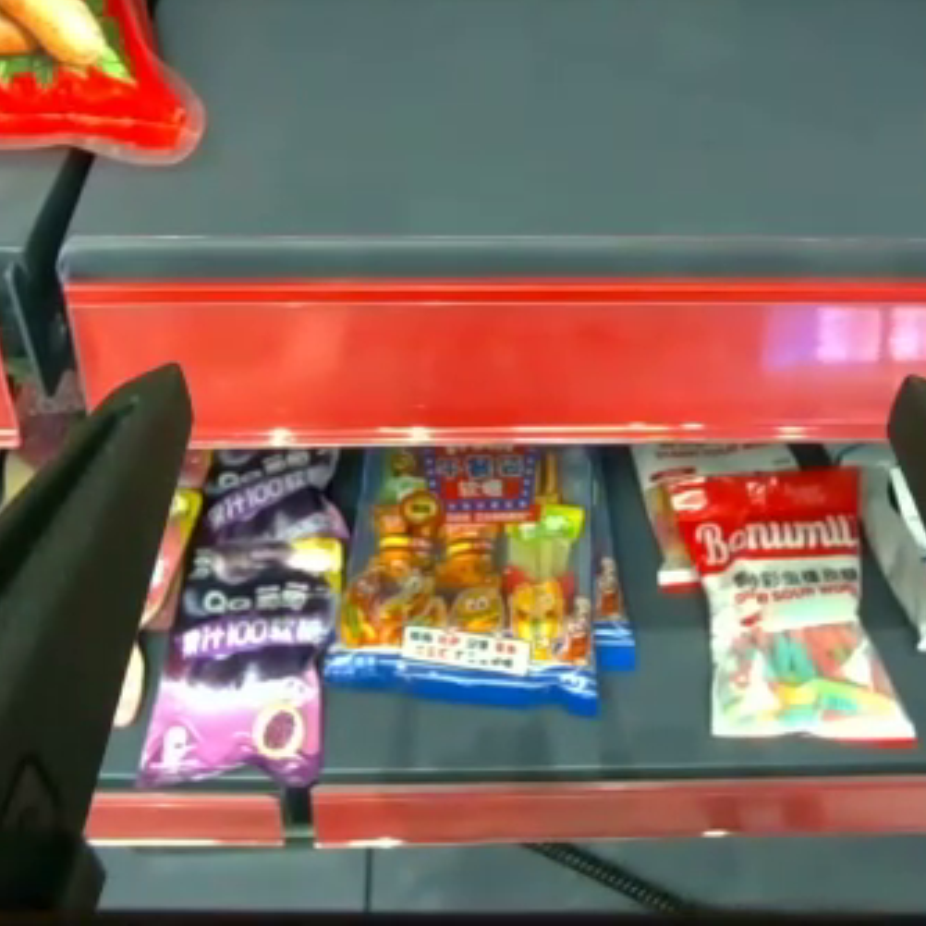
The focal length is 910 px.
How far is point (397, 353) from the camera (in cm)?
20.8
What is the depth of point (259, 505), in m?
0.606
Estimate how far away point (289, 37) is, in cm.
25.6
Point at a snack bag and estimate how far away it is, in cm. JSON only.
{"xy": [772, 533], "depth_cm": 58.2}
